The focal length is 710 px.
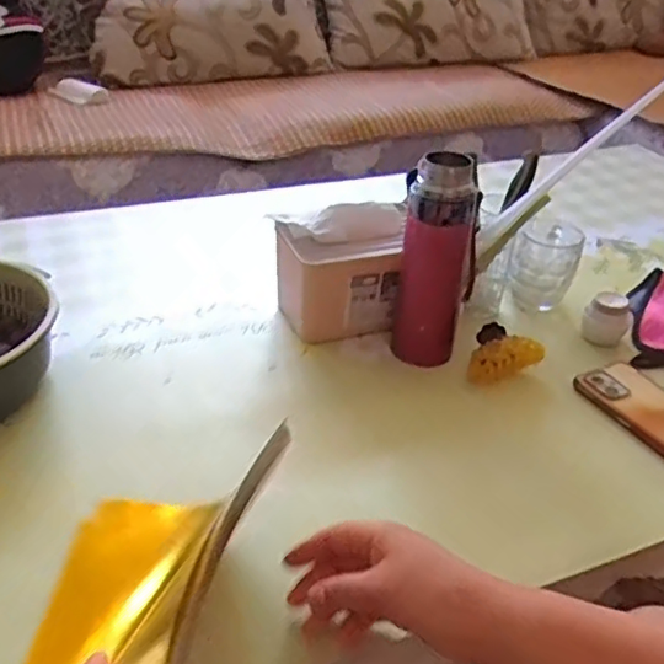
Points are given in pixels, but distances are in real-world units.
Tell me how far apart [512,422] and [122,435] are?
36.5 centimetres

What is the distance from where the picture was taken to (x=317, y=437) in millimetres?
655

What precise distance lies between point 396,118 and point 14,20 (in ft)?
3.148

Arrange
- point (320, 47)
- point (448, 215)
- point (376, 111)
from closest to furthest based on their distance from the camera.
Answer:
point (448, 215), point (376, 111), point (320, 47)

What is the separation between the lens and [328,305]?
0.755m

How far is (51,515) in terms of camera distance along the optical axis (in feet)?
1.903

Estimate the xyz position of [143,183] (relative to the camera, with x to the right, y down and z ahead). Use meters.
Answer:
(-0.391, -0.307, 1.463)

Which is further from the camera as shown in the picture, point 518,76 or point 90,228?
point 518,76

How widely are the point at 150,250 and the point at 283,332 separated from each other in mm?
248

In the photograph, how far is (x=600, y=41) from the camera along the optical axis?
2.255 meters

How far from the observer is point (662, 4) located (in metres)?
2.283

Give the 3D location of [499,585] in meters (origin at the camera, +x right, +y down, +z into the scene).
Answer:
(0.098, 0.149, 0.414)

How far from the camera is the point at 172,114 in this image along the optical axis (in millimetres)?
1601

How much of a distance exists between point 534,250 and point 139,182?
3.039 feet

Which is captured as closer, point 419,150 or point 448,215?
point 448,215

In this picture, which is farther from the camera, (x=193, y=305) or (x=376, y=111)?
(x=376, y=111)

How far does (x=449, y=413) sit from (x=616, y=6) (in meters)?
2.065

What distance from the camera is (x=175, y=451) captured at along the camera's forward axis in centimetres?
63.2

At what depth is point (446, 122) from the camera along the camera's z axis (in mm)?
1684

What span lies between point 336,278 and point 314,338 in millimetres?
74

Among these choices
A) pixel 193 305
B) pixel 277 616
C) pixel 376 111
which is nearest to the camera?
pixel 277 616

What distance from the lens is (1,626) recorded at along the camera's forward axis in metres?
0.504

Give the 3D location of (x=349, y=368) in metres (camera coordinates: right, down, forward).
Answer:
(0.019, 0.038, 0.735)
